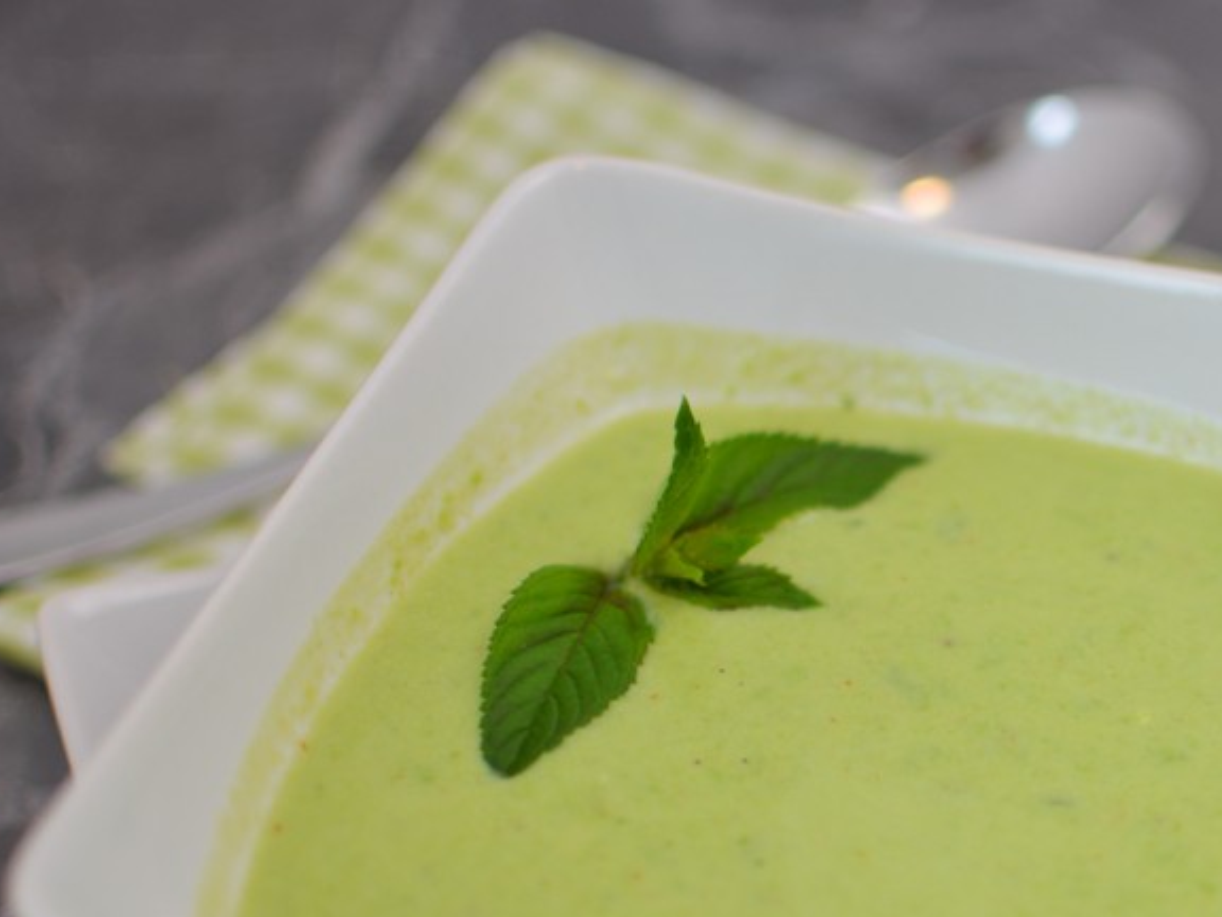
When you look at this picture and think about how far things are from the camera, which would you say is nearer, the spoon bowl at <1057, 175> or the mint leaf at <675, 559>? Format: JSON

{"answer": "mint leaf"}

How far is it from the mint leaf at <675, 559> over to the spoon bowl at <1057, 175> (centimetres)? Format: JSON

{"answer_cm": 16.8}

